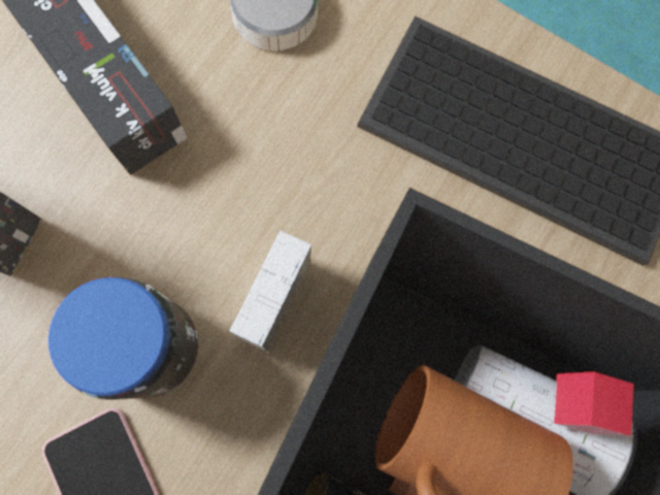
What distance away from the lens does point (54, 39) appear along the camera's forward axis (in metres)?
0.545

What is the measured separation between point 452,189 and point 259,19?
0.244m

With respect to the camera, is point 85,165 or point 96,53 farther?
point 85,165

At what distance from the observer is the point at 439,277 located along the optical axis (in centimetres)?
49.7

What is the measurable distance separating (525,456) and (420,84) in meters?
0.370

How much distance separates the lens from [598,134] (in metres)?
0.606

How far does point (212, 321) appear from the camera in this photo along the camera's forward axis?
56.8 centimetres

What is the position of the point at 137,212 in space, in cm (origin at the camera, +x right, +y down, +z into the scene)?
(-17.9, -3.2, 58.7)

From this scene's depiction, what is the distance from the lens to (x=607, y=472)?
16.48 inches

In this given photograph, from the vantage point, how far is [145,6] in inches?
24.95

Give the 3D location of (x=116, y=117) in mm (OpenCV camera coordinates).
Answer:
(-180, -110, 532)

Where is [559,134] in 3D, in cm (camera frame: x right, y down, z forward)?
(21.9, -10.8, 60.4)

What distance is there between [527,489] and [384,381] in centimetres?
20.9

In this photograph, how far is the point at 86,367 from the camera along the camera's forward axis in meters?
0.434

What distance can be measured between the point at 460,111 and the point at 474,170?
0.198 feet

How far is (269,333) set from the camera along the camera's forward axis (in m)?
0.502

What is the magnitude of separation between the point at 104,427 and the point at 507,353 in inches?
14.10

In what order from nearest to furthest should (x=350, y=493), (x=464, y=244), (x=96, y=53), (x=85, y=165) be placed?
(x=464, y=244)
(x=350, y=493)
(x=96, y=53)
(x=85, y=165)

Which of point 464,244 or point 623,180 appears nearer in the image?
point 464,244

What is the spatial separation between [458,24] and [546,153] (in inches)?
6.42

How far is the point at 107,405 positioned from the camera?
1.800 ft

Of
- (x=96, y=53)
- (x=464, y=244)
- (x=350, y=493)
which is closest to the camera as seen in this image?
(x=464, y=244)

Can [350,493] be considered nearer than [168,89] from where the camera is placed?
Yes
